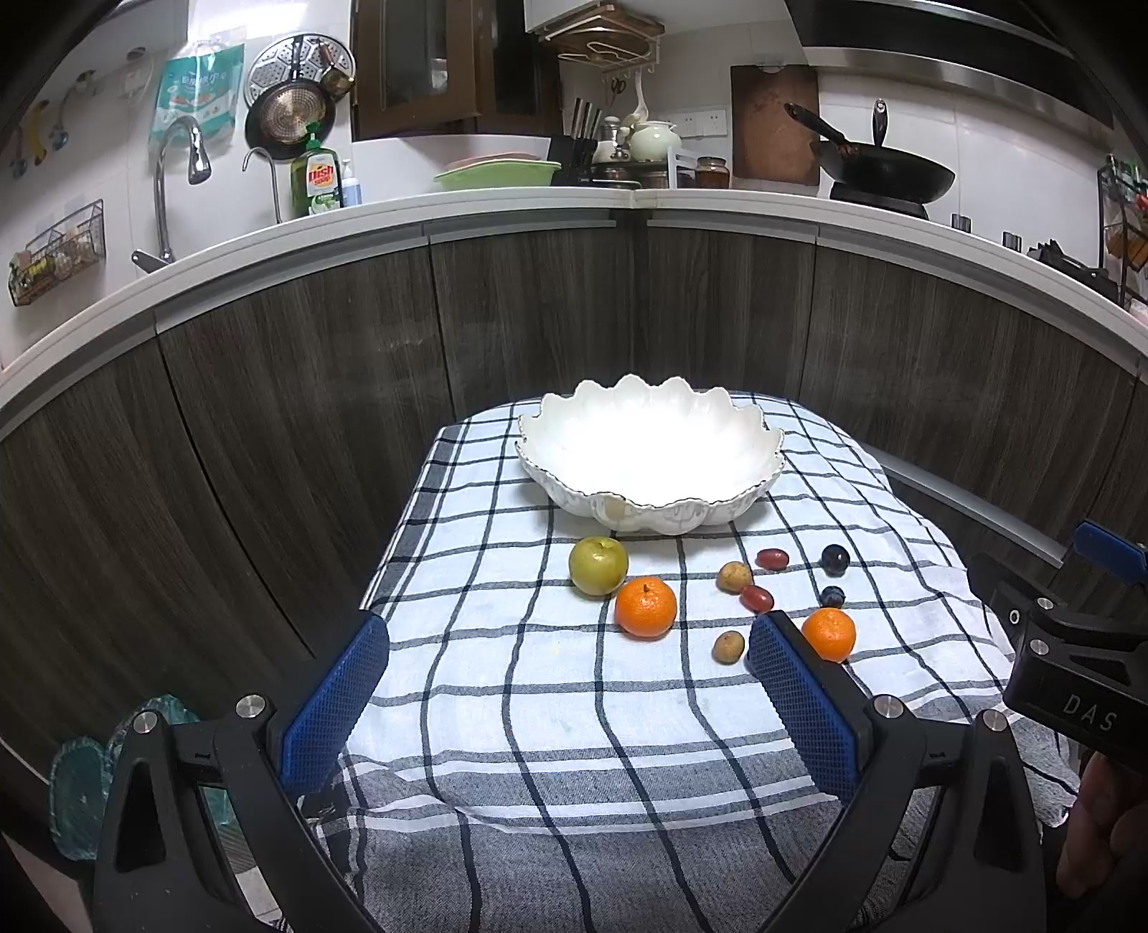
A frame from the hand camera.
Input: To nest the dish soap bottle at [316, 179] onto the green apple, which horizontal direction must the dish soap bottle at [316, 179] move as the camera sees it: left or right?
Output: right
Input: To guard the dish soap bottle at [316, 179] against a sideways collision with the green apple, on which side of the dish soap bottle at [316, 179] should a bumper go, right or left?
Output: right
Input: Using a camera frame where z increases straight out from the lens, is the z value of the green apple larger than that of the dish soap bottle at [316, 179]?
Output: no
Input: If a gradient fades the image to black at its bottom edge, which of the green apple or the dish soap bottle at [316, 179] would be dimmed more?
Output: the green apple
